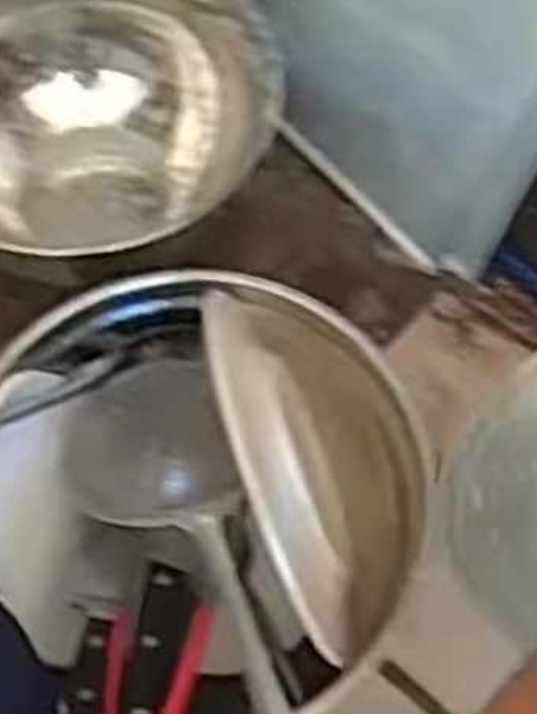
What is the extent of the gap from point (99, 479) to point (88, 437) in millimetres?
30

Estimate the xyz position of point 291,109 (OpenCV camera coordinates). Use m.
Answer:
(0.020, -0.216, 1.031)

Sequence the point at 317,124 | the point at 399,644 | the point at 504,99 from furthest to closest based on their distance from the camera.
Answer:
the point at 317,124
the point at 504,99
the point at 399,644

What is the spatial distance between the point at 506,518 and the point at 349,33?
527 mm

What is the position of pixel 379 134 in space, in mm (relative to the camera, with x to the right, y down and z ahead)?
(93, -187, 989)

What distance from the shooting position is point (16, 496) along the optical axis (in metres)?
0.787

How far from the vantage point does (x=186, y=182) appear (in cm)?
100.4

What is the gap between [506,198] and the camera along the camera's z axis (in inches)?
37.15

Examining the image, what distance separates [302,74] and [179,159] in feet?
0.426

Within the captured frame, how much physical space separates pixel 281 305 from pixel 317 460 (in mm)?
111

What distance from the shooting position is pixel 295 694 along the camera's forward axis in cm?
73.8

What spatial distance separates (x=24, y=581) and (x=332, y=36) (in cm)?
50.1

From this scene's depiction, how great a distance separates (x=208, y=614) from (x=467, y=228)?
40.3 centimetres

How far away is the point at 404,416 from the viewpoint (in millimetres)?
831

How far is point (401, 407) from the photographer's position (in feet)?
2.730

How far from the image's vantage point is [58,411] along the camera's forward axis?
2.717ft

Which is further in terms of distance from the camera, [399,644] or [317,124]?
[317,124]

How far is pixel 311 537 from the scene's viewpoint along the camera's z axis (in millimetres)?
718

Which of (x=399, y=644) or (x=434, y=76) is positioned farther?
(x=434, y=76)

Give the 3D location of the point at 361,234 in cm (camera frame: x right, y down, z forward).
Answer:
(8.1, -10.6, 102.7)

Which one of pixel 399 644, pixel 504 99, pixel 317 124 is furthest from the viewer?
pixel 317 124

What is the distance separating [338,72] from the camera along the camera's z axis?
39.00 inches
